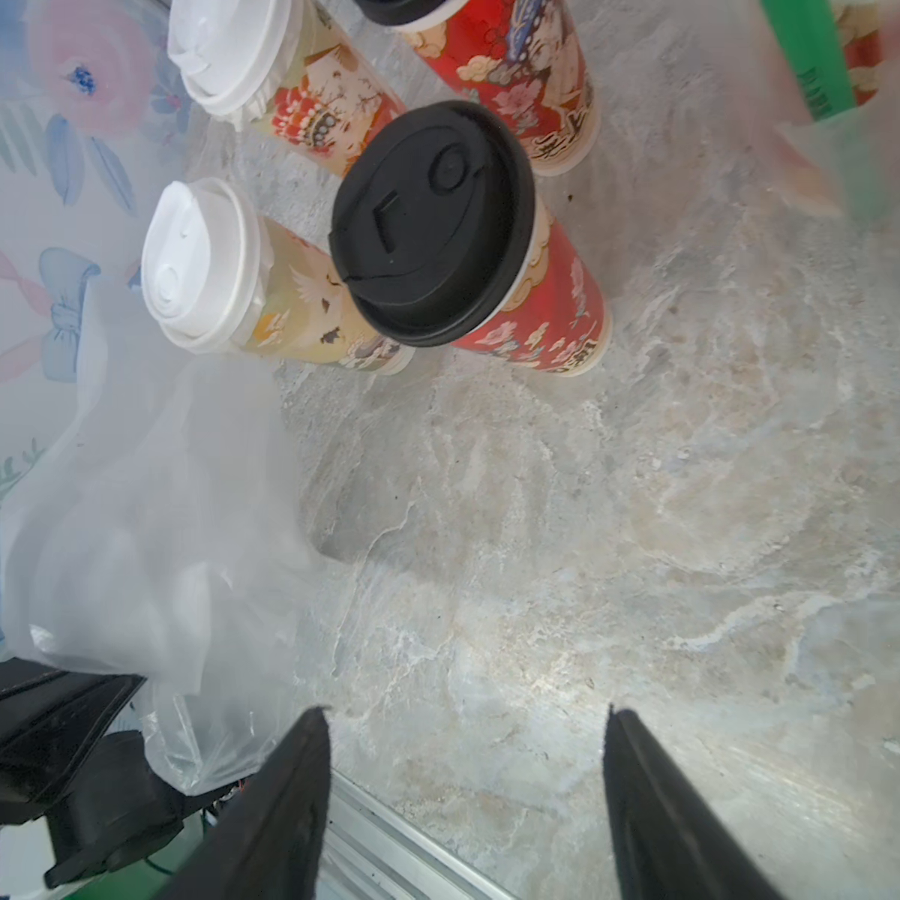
1. I'd like to know the width of the cream-printed cup at [246, 289]. (in inches)
3.0
2. Which is further into the scene, the cream-printed cup at [246, 289] or the lid at [430, 232]?
cream-printed cup
